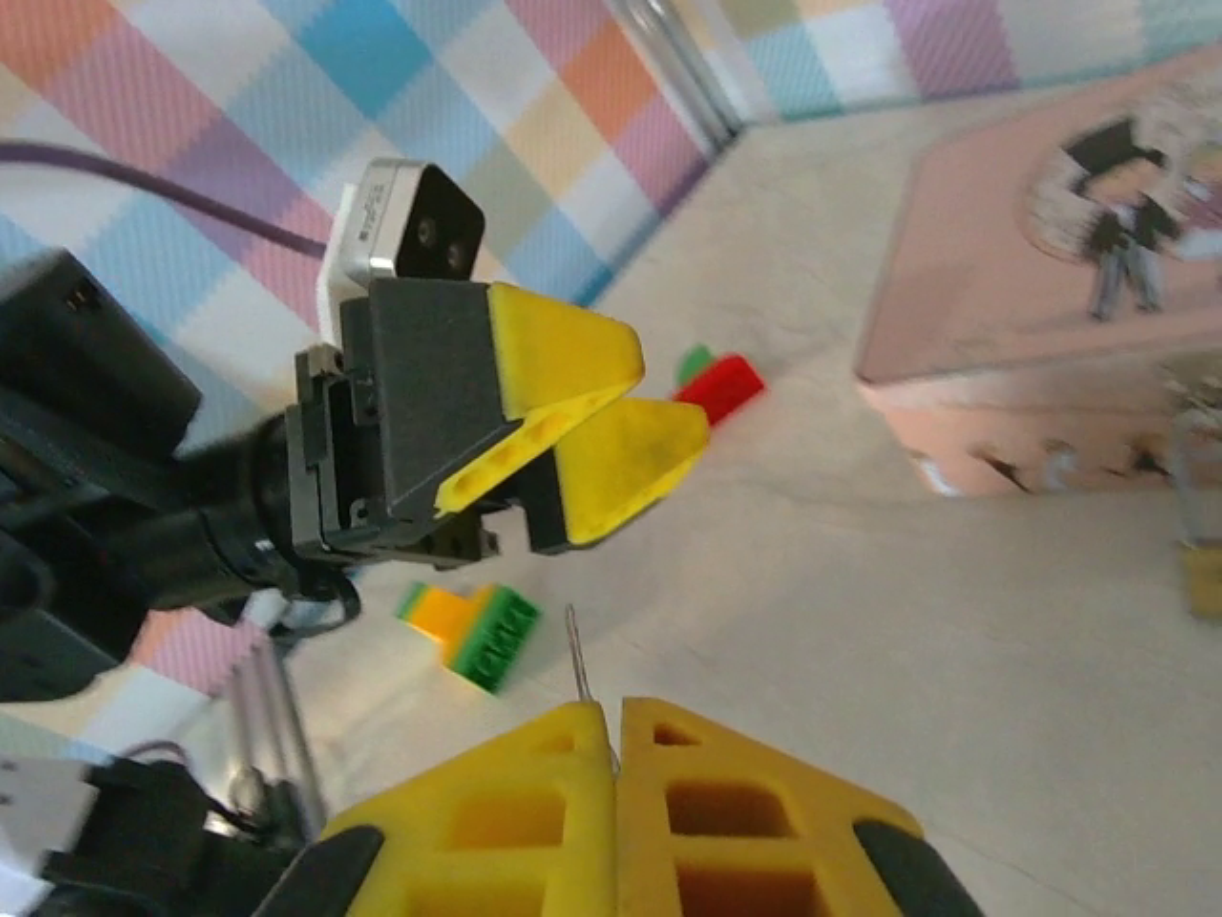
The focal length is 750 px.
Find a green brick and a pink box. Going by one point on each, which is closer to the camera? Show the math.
Green brick: pixel (499, 635), depth ≈ 48.9 cm
Pink box: pixel (1051, 291), depth ≈ 29.5 cm
Compare the depths: 29.5 < 48.9
Closer to the camera: pink box
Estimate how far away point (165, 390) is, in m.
0.232
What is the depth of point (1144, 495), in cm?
31.0
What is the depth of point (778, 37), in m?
0.690
